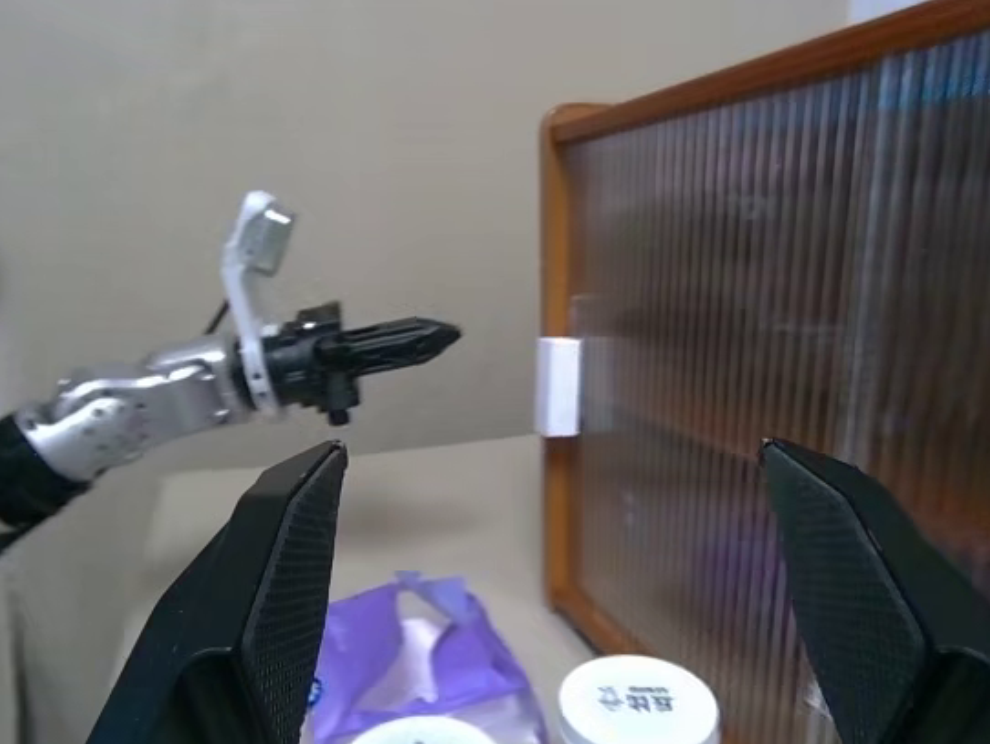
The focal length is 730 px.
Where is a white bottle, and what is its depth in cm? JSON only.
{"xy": [640, 717], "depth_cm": 21.9}
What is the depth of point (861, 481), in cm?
8.9
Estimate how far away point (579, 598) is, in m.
0.44
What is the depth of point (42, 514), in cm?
40.8
